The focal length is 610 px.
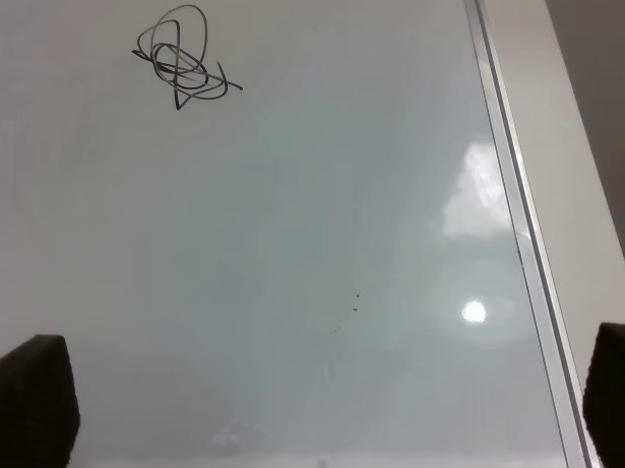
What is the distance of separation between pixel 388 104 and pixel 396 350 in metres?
0.205

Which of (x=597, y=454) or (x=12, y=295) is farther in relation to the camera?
(x=12, y=295)

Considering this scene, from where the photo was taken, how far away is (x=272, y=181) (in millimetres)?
442

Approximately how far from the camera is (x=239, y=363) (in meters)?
0.373

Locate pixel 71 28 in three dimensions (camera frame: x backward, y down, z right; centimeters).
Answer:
(-50.9, -16.8, -19.7)

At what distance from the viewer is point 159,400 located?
1.170 ft

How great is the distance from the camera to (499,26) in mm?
552

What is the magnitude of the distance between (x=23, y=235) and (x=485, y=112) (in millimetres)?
352

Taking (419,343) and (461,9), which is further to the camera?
(461,9)

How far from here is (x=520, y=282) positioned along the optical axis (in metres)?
0.416

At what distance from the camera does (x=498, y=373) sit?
381 millimetres

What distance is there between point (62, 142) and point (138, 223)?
0.091 m

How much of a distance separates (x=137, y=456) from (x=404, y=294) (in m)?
0.189

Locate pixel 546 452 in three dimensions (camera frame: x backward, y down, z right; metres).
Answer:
(-0.355, 0.126, 0.135)

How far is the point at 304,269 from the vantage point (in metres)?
0.408

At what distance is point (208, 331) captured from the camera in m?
0.381
